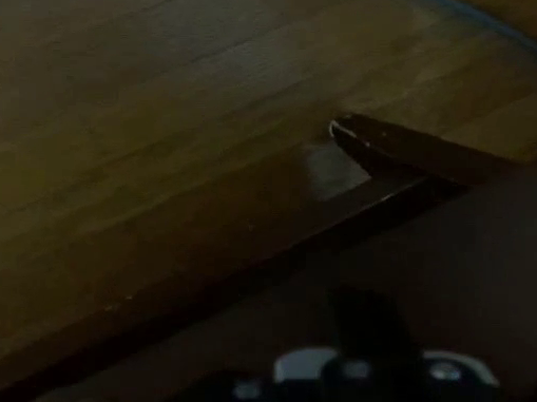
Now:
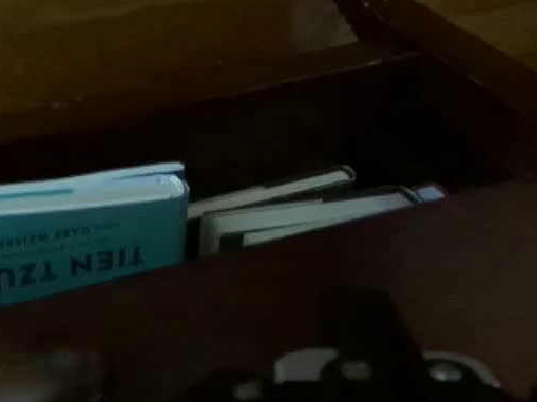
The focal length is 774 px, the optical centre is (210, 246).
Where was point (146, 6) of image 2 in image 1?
[171, 196]
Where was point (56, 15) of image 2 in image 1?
[94, 224]
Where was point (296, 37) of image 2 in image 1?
[314, 185]
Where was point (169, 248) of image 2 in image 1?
out of view
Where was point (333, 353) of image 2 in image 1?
on the gripper
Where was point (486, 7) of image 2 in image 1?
[483, 112]
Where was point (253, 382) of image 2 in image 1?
on the gripper
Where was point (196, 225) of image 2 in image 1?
hidden
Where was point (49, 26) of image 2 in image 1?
[90, 236]
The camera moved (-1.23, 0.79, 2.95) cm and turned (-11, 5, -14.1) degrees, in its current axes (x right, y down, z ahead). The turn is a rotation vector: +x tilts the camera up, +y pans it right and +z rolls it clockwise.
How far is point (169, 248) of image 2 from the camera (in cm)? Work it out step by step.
In image 1: out of view, so can't triangulate
Estimated depth ≈ 44.9 cm
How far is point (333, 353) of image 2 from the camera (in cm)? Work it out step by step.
In image 1: it moves with the camera, so can't triangulate
Estimated depth ≈ 13.6 cm
